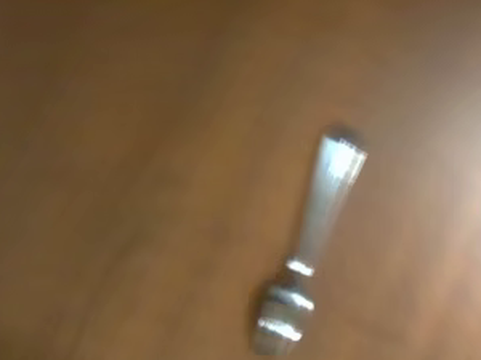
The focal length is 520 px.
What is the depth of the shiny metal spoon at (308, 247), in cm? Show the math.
True size ≈ 18.2 cm
Edge pixels: (270, 355), (350, 132)
Size in the image = sqrt((350 - 270)^2 + (355 - 132)^2) = 237 px
Distance = focal length * true size / size in the image = 520 * 18.2 / 237 = 39.9 cm
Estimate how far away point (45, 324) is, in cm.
39.8
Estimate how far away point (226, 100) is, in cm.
39.4
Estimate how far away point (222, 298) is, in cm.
40.0
